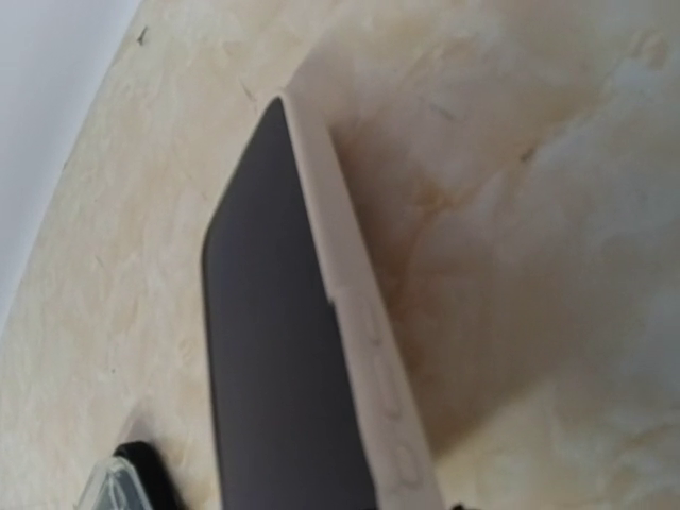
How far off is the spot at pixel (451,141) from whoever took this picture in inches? 5 in
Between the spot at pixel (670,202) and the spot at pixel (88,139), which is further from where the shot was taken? the spot at pixel (88,139)
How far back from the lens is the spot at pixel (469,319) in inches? 5 in
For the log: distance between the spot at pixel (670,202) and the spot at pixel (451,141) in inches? 2 in
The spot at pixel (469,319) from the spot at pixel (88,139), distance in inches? 10 in
